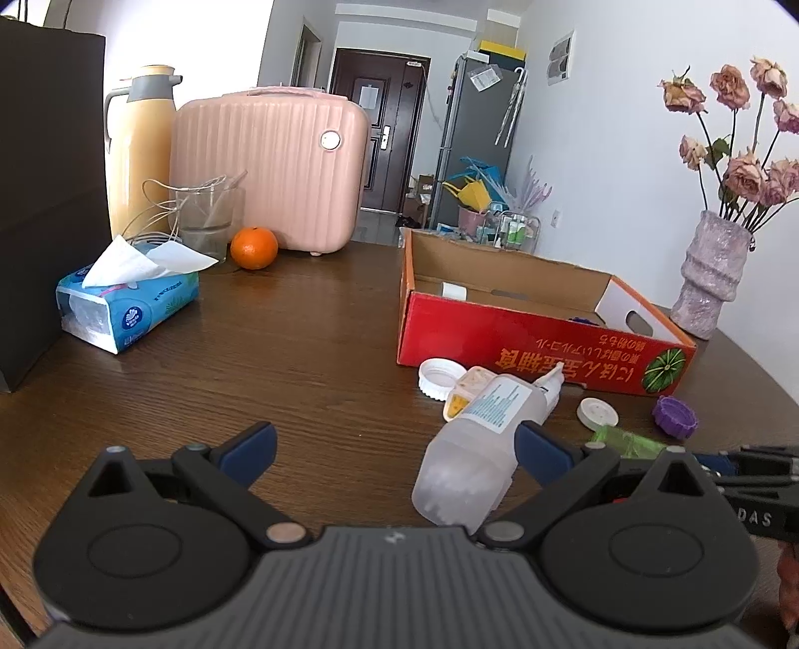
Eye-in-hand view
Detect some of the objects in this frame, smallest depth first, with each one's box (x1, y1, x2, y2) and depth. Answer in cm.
- translucent plastic bottle: [412, 363, 564, 534], 16.3 cm
- blue tissue pack: [56, 266, 199, 353], 24.6 cm
- purple bottle cap: [652, 396, 699, 439], 28.3 cm
- white bottle cap: [533, 362, 565, 417], 28.8 cm
- white bottle cap: [577, 398, 619, 432], 28.9 cm
- red cardboard box: [398, 229, 696, 395], 29.7 cm
- white bottle cap: [418, 358, 466, 401], 29.8 cm
- yellow thermos jug: [104, 65, 183, 236], 43.6 cm
- orange fruit: [230, 227, 278, 270], 44.5 cm
- clear glass cup: [170, 186, 245, 262], 45.0 cm
- pink suitcase: [170, 87, 370, 254], 45.5 cm
- gray refrigerator: [427, 56, 519, 229], 263.8 cm

